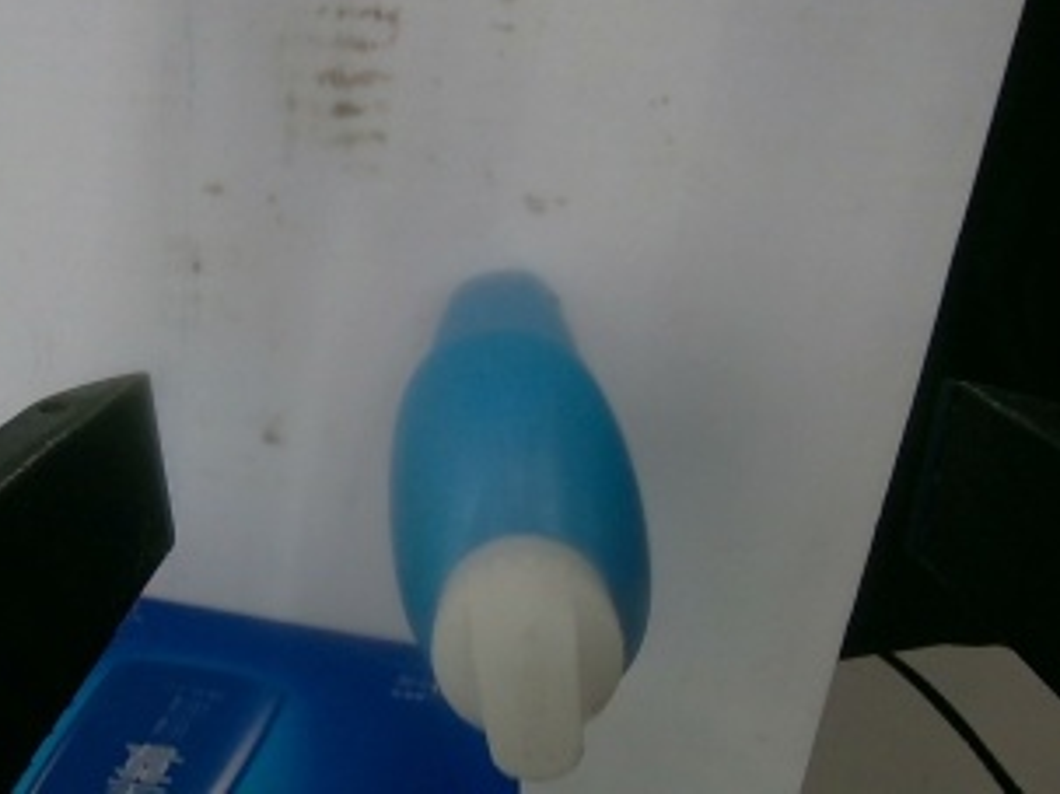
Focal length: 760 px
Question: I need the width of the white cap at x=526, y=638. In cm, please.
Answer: Something like 3.2 centimeters.

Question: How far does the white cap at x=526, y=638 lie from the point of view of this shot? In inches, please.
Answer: Maybe 5.0 inches.

